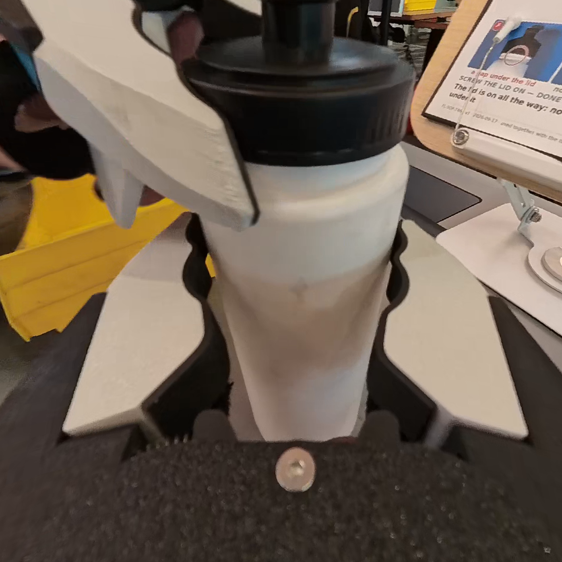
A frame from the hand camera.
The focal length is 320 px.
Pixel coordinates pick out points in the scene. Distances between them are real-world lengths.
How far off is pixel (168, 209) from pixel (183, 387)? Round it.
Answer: approximately 0.20 m
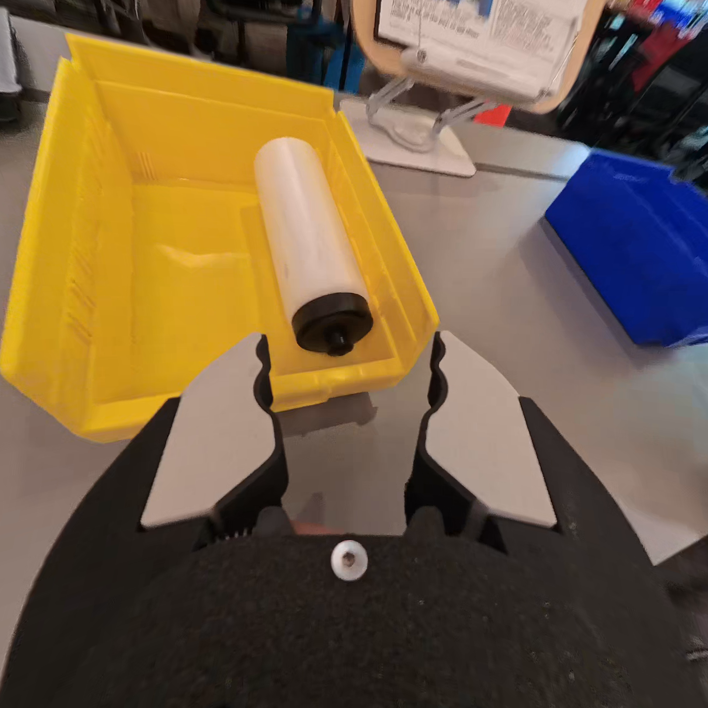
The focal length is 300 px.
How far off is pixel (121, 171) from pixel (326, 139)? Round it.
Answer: approximately 0.20 m
